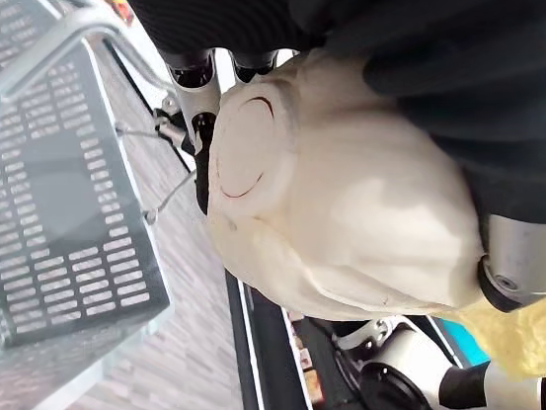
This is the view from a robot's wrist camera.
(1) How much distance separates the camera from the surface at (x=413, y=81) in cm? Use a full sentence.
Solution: Along the camera's viewing axis, the surface at (x=413, y=81) is 5.5 centimeters out.
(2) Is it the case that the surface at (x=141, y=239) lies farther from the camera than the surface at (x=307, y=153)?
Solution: yes
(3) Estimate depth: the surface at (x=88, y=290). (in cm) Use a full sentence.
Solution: The surface at (x=88, y=290) is at a depth of 31.0 centimeters.
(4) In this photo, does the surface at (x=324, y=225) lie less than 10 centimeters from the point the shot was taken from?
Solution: yes
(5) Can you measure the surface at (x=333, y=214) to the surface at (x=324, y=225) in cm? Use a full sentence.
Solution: A straight line from the surface at (x=333, y=214) to the surface at (x=324, y=225) would be 0.4 centimeters long.
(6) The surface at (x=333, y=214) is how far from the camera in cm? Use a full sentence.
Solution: Looking through the camera, the surface at (x=333, y=214) is about 7.7 centimeters away.
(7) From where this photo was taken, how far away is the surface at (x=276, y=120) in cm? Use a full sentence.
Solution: Relative to the camera, the surface at (x=276, y=120) sits at a depth of 8.7 centimeters.
